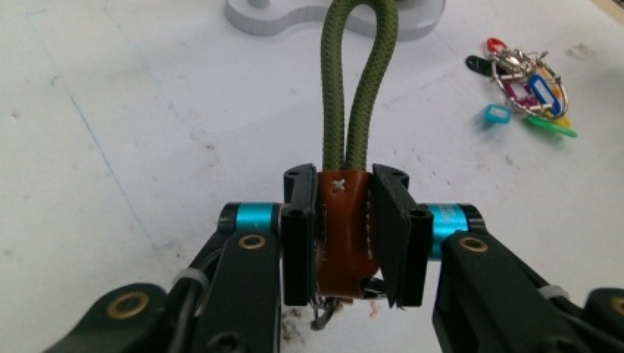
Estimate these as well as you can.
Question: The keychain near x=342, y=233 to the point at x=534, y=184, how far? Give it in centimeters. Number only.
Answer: 26

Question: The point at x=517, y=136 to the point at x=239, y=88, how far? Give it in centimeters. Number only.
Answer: 26

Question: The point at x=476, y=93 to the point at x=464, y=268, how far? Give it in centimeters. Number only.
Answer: 30

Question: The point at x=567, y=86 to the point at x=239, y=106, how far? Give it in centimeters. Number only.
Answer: 37

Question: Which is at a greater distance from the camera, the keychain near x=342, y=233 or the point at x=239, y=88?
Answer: point at x=239, y=88

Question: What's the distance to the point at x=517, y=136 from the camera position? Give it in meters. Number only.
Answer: 0.30

